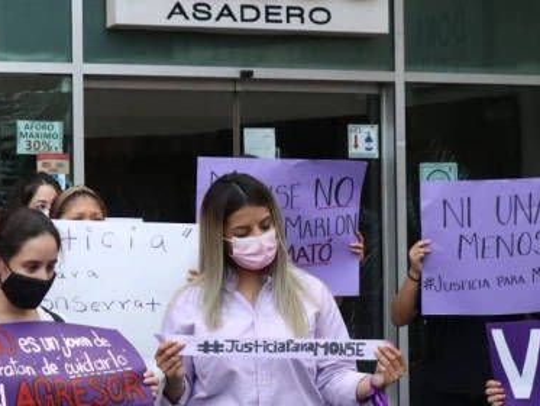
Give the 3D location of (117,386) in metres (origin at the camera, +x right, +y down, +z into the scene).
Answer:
(-0.43, 0.52, 4.39)

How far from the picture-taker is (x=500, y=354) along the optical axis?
193 inches

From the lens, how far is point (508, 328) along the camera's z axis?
4.90 metres

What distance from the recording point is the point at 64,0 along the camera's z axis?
8985mm

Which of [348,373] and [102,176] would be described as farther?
[102,176]

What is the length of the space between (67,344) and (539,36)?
253 inches

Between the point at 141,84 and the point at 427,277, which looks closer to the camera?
the point at 427,277

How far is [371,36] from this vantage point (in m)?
9.62

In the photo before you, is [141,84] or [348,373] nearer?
[348,373]

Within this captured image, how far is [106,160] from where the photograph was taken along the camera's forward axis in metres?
9.10

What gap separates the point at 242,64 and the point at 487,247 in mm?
3201

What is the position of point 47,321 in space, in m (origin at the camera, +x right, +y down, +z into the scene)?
(-0.64, 0.34, 4.38)

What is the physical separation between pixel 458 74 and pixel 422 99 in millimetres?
286

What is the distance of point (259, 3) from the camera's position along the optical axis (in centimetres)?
927

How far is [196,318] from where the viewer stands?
15.5 feet

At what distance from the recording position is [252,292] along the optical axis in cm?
483

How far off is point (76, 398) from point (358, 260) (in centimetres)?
236

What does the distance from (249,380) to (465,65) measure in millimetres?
5590

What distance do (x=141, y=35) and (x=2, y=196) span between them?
49.6 inches

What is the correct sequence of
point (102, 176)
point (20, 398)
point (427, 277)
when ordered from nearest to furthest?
point (20, 398) < point (427, 277) < point (102, 176)

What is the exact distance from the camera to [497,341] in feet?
16.1

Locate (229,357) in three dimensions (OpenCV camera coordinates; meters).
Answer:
(-0.12, 0.46, 4.60)

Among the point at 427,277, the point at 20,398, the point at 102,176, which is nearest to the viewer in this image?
the point at 20,398
